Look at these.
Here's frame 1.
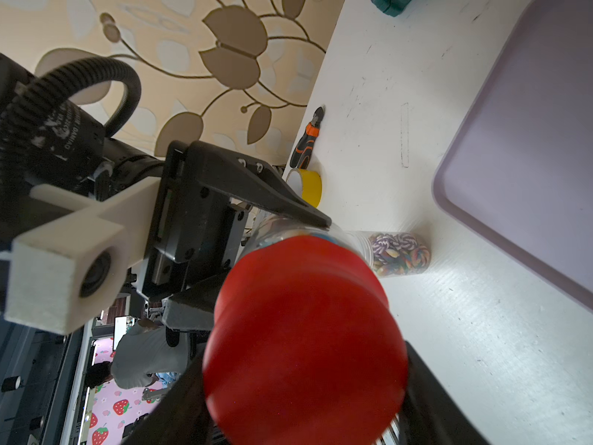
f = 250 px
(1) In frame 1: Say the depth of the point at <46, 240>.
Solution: 3.1 in
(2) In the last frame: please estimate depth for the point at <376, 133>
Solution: 15.7 in
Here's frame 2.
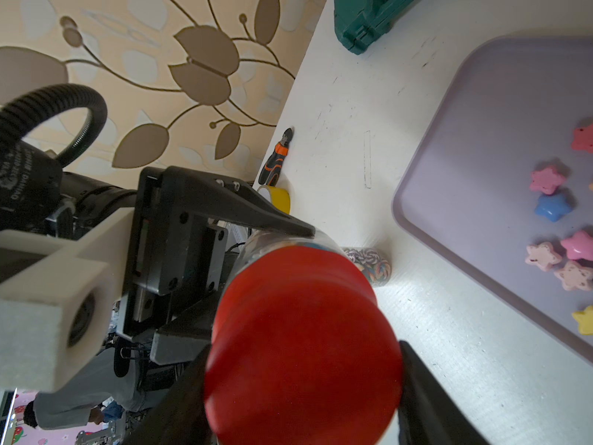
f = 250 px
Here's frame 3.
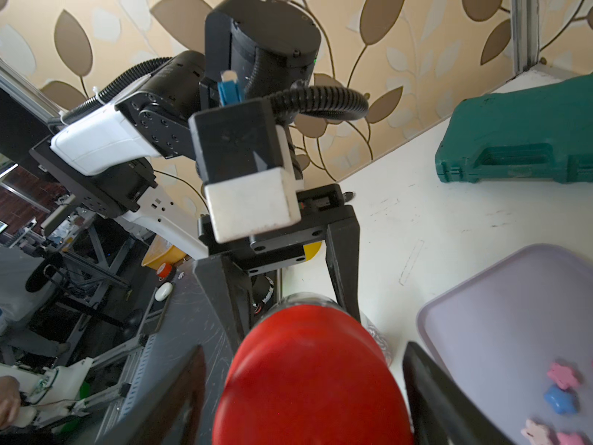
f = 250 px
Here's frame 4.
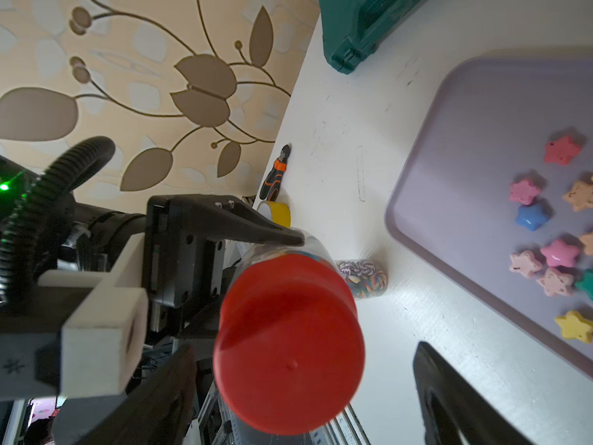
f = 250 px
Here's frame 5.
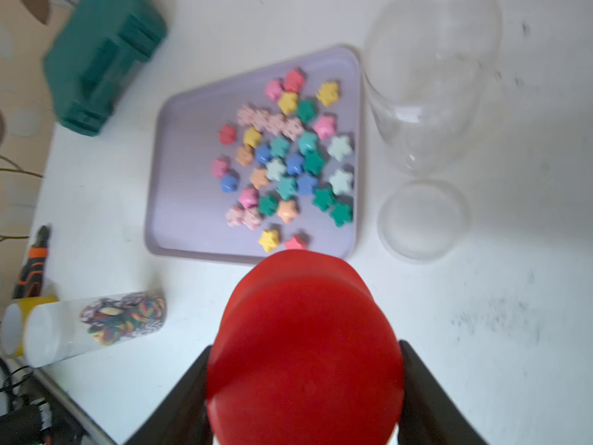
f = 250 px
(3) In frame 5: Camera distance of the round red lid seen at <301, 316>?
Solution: 2.9 in
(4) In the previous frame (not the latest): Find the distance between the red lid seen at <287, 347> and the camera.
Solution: 3.9 in
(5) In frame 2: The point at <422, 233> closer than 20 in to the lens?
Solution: yes
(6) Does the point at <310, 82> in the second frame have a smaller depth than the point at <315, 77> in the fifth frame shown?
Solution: no
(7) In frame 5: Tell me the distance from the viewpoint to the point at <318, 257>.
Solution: 3.8 in
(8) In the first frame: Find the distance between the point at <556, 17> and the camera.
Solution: 8.5 in
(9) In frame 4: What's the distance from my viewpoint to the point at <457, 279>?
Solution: 11.1 in
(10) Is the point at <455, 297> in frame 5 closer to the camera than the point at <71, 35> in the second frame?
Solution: yes
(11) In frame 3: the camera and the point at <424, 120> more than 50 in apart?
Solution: no
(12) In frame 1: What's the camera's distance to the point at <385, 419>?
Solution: 3.0 in
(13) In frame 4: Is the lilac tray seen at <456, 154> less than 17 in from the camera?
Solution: yes
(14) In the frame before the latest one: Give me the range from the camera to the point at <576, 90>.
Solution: 8.4 in
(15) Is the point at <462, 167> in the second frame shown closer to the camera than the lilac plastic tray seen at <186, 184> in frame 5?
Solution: yes
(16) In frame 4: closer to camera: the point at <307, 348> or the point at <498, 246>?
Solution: the point at <307, 348>
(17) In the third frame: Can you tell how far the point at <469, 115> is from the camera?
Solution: 19.4 in
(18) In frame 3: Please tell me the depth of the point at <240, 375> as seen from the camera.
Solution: 3.4 in
